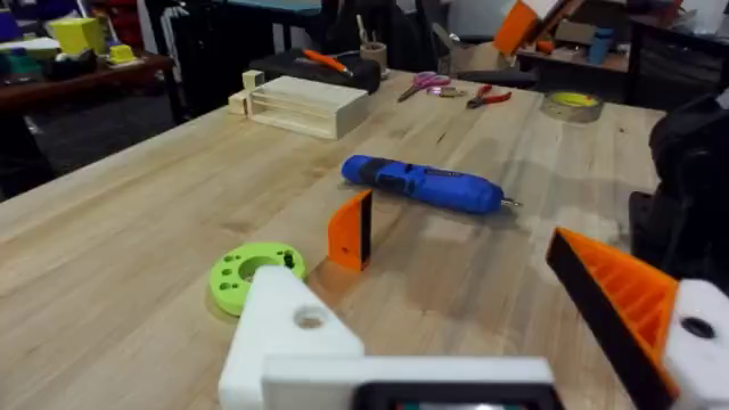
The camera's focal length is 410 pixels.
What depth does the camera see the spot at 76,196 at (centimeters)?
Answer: It's roughly 53.0 centimeters from the lens.
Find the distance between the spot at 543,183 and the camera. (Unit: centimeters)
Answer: The spot at 543,183 sits about 56.9 centimeters away.
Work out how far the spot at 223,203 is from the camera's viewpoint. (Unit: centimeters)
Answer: 52.1 centimeters.
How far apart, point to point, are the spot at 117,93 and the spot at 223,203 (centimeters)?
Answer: Around 365.4 centimeters.
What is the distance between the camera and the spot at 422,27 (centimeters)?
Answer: The camera is 137.5 centimeters from the spot at 422,27.
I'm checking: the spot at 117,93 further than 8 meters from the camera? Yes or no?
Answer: No.
